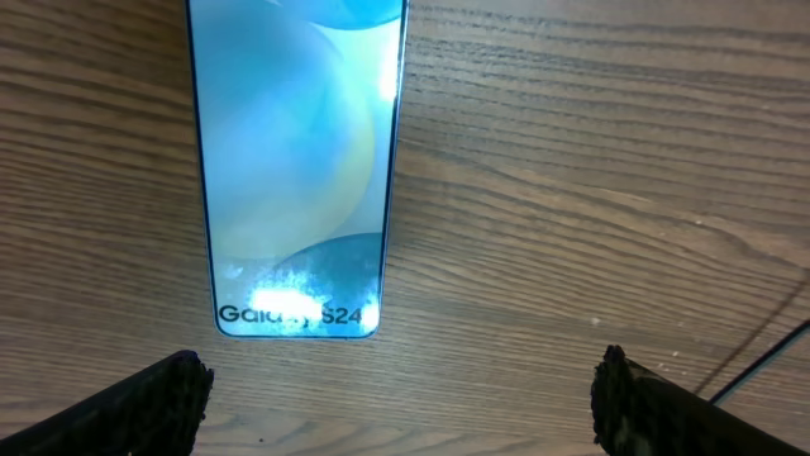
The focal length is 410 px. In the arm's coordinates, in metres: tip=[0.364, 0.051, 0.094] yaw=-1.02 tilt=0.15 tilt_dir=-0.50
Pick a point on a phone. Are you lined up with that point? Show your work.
Phone: pixel (296, 58)
Where the gripper would land: (376, 231)
Gap right in the image ~ -0.027 m
Gap up in the image ~ 0.068 m
Image right, in the arm's axes = (cos(yaw), sin(yaw)) = (cos(-1.02), sin(-1.02)) = (0.523, -0.852)
Image up, in the arm's axes = (-sin(yaw), cos(yaw)) = (0.852, 0.523)
Move = gap right * image right + gap up * image up = -0.027 * (0.523, -0.852) + 0.068 * (0.852, 0.523) = (0.044, 0.059) m
Goal = tip + move = (0.364, 0.051) + (0.044, 0.059) = (0.408, 0.110) m
Length of the move = sqrt(0.044**2 + 0.059**2) = 0.074 m
Lined up (within 0.02 m)? 0.074 >= 0.02, so no
